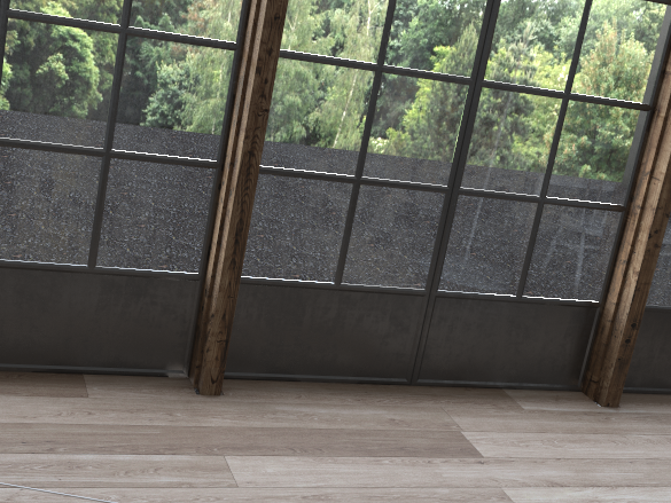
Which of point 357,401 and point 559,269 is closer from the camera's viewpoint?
point 357,401

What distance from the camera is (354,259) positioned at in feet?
13.0

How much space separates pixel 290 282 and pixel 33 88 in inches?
47.4

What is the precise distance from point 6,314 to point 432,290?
165 cm

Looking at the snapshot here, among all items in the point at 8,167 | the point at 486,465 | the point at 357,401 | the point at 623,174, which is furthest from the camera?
the point at 623,174

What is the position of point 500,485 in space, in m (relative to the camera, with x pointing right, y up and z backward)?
(0.56, -0.80, -3.53)

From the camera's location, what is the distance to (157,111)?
11.6 ft

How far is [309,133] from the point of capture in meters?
3.74

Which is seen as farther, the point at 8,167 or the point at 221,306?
the point at 221,306

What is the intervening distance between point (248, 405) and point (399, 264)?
2.69 ft

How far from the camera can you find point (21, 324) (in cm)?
360

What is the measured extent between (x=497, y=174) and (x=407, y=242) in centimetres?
45

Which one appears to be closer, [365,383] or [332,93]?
[332,93]

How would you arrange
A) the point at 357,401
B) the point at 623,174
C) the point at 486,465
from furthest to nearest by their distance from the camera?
the point at 623,174
the point at 357,401
the point at 486,465

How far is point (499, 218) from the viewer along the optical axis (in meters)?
4.12

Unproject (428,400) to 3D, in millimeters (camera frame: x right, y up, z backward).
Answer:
(373, -596, -4116)

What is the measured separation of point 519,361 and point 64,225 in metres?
2.01

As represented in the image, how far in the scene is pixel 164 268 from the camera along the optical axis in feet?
12.2

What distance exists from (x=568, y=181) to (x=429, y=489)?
4.83 feet

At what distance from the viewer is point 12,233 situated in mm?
3487

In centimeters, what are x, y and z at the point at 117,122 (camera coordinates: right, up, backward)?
(-76, 45, -349)

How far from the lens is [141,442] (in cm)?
332

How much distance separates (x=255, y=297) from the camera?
12.7 ft
